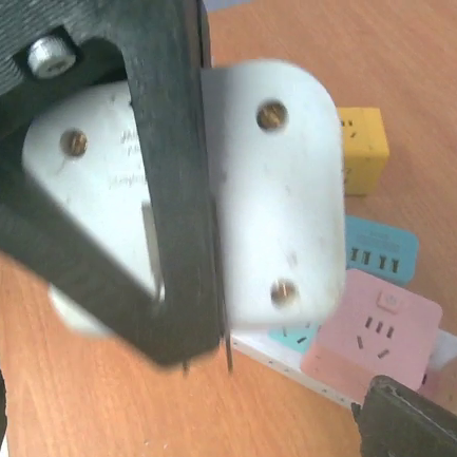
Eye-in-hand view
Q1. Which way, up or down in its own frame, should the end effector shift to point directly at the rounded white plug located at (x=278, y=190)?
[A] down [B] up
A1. [B]

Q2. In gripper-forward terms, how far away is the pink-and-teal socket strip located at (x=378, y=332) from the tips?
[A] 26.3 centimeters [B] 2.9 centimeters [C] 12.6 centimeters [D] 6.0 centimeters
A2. [C]

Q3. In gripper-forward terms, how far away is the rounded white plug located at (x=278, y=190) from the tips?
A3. 0.7 centimeters

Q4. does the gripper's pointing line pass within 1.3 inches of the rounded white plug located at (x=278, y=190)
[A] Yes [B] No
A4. [B]

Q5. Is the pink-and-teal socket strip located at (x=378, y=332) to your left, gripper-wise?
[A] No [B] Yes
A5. [A]

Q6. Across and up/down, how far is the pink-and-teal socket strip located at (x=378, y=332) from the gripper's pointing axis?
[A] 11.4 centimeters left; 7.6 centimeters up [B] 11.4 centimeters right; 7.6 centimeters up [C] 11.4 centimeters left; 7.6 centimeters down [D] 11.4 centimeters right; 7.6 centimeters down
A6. [D]

